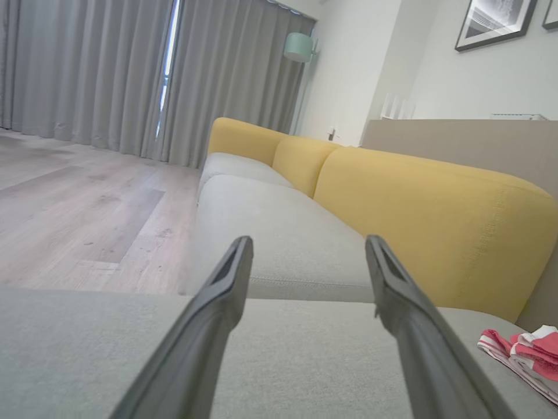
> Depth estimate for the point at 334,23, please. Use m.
About 2.76 m.
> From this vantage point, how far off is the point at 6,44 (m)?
About 2.79 m.
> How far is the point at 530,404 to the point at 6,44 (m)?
About 4.18 m.
